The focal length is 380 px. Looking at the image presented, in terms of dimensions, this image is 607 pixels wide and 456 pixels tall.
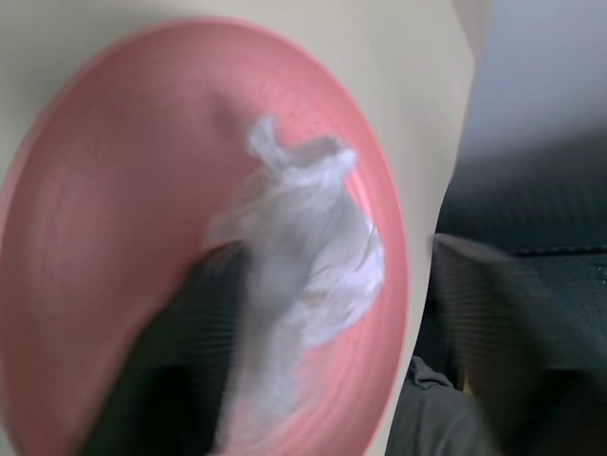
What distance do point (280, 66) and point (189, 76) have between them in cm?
5.1

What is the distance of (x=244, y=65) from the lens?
0.16 metres

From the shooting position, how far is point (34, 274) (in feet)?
0.31

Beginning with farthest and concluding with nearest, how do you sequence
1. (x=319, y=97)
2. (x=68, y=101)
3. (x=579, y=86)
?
(x=579, y=86)
(x=319, y=97)
(x=68, y=101)

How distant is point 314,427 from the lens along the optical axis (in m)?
0.17

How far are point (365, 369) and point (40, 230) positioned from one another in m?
0.16

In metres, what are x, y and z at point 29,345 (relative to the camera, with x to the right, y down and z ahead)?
(-0.067, 0.029, 0.092)

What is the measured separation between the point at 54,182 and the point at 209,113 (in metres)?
0.06

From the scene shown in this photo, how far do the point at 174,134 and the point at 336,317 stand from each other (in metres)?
0.09

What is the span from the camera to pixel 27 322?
0.302 ft

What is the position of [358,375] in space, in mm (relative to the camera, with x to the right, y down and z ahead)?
(31, 77, 195)

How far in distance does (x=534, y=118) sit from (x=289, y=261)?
3.153ft

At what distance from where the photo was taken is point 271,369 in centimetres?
12.4

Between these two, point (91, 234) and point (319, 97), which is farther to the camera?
point (319, 97)

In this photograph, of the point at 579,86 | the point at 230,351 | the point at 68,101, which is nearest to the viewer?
the point at 230,351

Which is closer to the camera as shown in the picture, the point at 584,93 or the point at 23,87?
the point at 23,87

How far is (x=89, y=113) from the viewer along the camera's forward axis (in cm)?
11.1

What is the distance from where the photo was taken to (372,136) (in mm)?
230

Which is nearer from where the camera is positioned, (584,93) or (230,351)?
(230,351)

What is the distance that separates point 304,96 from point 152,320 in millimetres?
148

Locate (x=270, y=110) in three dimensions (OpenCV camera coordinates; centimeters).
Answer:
(-1.3, -5.3, 16.9)

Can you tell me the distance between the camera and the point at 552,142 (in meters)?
0.88

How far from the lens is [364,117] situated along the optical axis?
22.8cm
